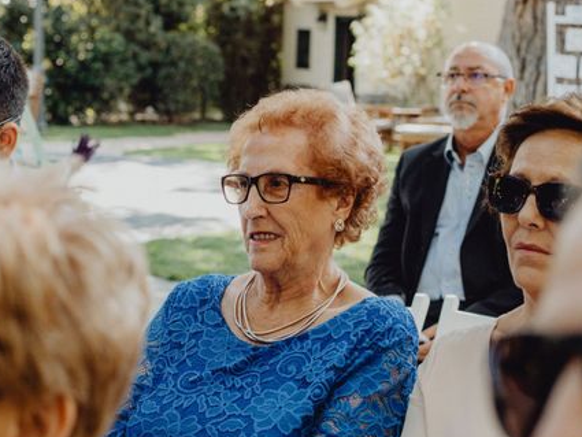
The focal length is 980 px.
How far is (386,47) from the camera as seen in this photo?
73.2ft

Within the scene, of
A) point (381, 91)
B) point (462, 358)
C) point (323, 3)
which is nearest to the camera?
point (462, 358)

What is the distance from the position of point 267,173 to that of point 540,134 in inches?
33.8

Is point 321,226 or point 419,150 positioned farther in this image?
point 419,150

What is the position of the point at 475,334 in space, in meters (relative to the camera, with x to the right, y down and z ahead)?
(0.49, 0.31, 2.57)

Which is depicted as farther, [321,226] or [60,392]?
[321,226]

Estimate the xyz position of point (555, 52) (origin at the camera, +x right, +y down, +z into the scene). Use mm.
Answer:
(2187, -1371, 8075)

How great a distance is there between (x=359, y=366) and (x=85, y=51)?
2282 centimetres

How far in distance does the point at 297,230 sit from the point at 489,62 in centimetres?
299

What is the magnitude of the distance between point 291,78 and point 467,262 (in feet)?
85.0

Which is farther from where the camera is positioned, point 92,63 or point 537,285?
point 92,63

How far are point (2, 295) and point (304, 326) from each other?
66.6 inches

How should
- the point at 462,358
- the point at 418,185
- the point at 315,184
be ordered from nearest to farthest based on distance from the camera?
the point at 462,358
the point at 315,184
the point at 418,185

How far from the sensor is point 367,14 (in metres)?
27.6

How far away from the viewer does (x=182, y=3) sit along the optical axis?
2686cm

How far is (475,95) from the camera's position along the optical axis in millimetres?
5504

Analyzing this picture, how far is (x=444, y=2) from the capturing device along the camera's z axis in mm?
23644

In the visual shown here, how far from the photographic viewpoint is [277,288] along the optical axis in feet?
10.1

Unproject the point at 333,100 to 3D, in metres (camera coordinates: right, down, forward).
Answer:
(0.14, -0.39, 3.22)

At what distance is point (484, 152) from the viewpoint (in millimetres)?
5152

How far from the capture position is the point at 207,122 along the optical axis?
27.8 m

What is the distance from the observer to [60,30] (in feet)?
79.6

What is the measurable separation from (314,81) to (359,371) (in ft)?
90.7
